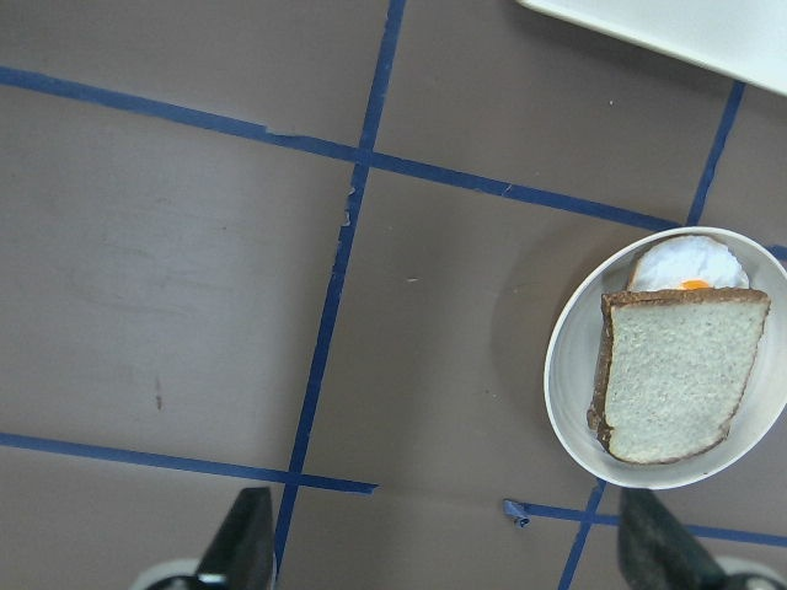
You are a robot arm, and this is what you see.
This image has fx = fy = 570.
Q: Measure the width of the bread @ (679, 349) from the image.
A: about 10.7 centimeters
